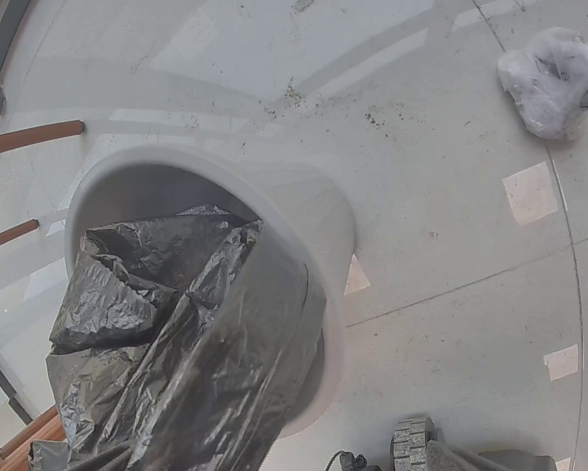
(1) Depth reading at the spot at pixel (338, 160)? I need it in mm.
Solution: 346 mm
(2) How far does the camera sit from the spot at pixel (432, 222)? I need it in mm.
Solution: 324 mm
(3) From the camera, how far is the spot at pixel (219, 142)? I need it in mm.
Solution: 381 mm
